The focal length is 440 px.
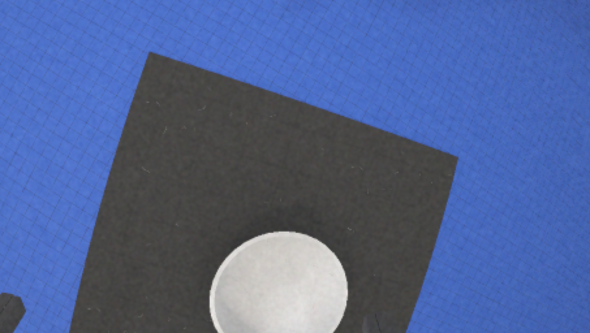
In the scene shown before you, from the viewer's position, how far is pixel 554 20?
0.372 meters

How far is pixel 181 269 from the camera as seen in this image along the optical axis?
0.943 feet

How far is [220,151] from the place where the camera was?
0.292m

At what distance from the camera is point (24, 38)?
0.837 ft

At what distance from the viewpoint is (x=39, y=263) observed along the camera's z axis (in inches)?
10.38

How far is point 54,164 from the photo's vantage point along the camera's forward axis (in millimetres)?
265

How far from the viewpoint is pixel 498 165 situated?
353mm

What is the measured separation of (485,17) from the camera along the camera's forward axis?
0.348 meters

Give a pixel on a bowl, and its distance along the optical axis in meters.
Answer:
(278,297), 0.301 meters

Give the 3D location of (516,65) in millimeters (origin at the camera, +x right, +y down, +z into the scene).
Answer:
(204, -88, 358)
